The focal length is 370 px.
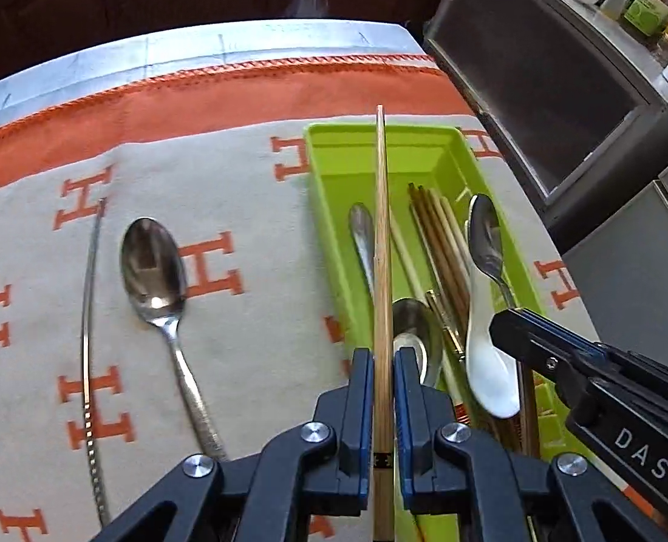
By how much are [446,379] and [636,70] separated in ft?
1.776

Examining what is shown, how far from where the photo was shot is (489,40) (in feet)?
2.102

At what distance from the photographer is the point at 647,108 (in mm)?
369

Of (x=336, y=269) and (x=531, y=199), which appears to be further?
(x=531, y=199)

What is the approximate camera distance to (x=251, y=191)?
25.3 centimetres

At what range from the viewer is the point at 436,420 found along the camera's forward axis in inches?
3.26

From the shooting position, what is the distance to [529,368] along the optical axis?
0.473ft

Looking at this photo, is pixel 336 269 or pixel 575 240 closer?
pixel 336 269

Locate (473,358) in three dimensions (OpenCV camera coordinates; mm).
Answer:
(81, 51, 203)

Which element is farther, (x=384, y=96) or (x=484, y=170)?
(x=384, y=96)

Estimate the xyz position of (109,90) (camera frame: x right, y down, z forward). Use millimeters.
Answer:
(-218, -168, 278)

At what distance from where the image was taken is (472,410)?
0.663 ft

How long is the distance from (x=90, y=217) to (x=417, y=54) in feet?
1.256

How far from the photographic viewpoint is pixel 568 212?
1.973 ft

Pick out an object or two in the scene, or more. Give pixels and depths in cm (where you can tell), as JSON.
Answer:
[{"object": "green utensil tray", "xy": [329, 195]}, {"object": "wooden chopstick", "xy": [381, 244]}, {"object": "large steel spoon", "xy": [156, 274], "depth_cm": 19.8}, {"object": "metal chopstick", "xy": [85, 341], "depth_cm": 18.7}]

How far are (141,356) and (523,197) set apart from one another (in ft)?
1.061

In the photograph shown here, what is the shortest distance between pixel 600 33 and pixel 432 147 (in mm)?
450

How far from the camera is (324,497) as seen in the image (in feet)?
0.220
